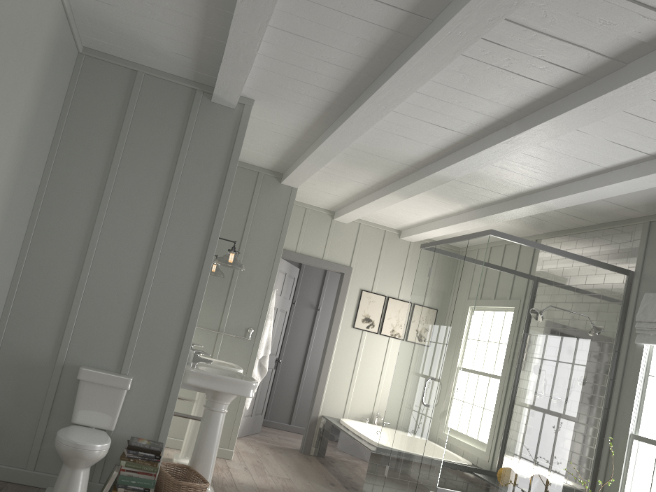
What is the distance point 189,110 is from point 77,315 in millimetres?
1534

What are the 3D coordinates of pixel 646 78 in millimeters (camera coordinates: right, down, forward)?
(1339, -705, 2708)

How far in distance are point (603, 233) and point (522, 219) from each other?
0.71 m

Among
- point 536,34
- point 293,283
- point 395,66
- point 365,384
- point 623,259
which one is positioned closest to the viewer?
point 536,34

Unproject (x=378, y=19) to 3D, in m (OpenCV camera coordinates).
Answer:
(0.23, -1.04, 2.89)

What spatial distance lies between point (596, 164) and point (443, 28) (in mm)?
1889

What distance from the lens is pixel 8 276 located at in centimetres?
366

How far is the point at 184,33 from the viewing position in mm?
3479

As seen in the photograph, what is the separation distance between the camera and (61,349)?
3.79 m

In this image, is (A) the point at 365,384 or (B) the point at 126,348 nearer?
(B) the point at 126,348

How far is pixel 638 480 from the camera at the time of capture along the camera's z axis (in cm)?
425

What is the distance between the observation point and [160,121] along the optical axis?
13.4 feet

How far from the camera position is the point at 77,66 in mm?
3972

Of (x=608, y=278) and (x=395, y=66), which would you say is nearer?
(x=395, y=66)

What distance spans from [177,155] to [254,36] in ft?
4.12

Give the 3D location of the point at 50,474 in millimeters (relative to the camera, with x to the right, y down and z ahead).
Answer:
(-1723, 1421, 3712)

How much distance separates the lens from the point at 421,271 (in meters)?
5.57

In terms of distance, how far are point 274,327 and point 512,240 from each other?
11.7 feet

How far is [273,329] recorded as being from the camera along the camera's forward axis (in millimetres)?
7356

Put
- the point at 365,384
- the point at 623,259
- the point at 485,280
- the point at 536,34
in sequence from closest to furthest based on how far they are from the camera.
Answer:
the point at 536,34, the point at 485,280, the point at 623,259, the point at 365,384

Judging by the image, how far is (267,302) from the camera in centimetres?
595

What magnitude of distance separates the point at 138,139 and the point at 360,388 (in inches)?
167

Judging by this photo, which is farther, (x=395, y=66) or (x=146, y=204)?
(x=146, y=204)
